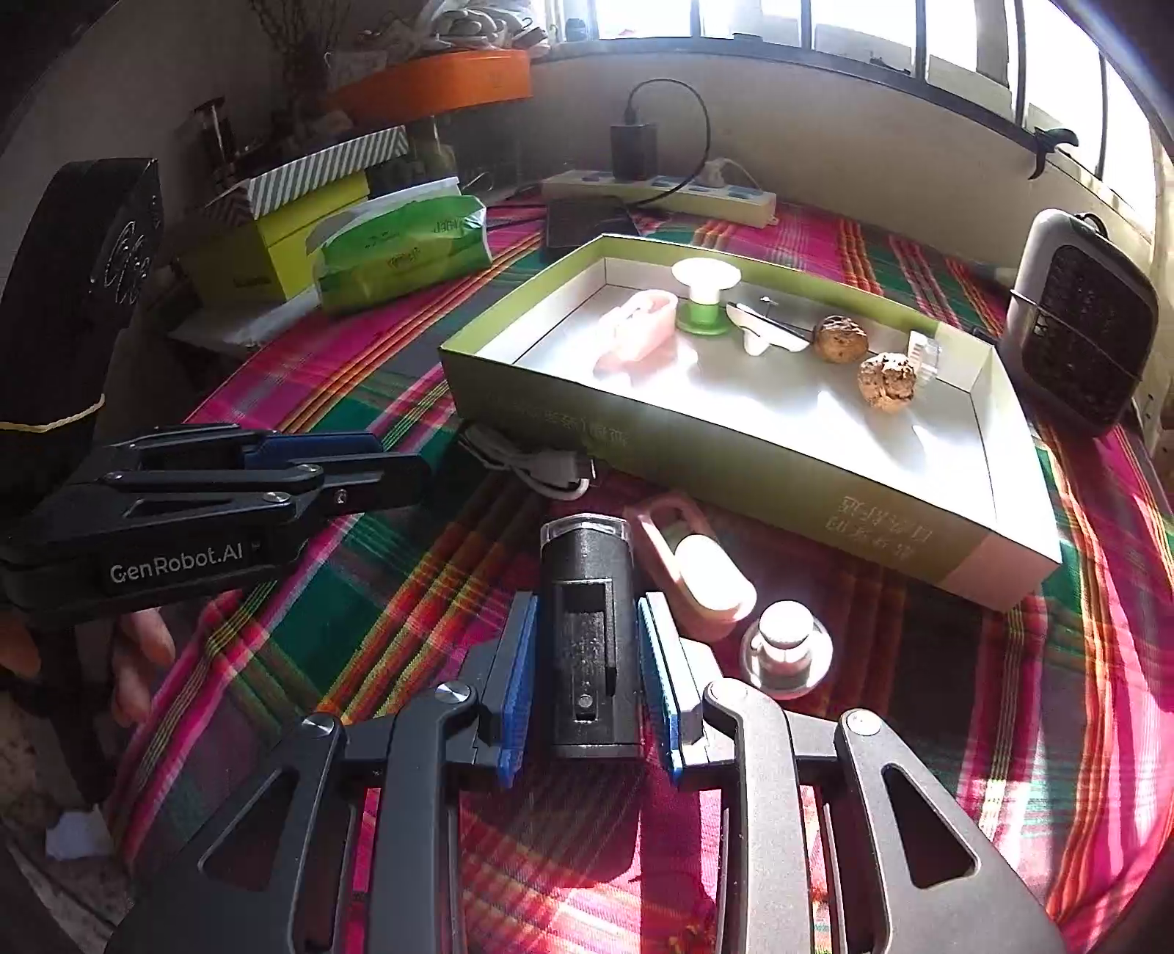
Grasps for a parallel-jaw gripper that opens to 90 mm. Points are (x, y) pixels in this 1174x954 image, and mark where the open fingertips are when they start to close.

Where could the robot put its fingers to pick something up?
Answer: [[841, 395], [917, 409]]

